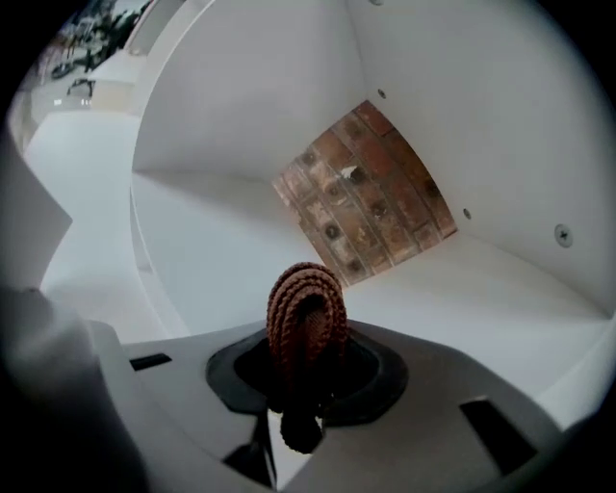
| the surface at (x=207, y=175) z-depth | 6 in |
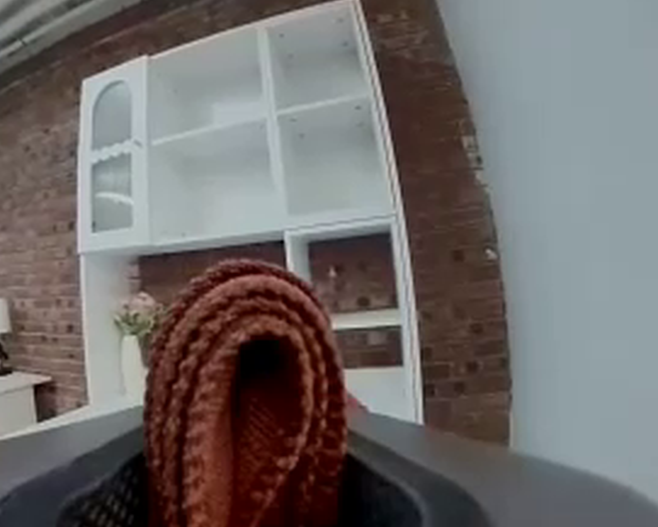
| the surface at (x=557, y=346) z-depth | 33 in |
